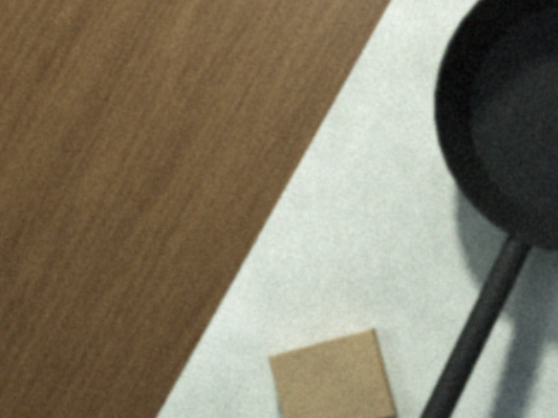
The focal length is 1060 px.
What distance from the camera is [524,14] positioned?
867 millimetres

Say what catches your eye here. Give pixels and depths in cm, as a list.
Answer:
- box (332, 386): 86.3 cm

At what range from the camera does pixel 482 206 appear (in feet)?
2.73

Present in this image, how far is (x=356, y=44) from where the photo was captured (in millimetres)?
1708

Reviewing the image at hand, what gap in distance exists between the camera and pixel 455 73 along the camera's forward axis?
855 millimetres
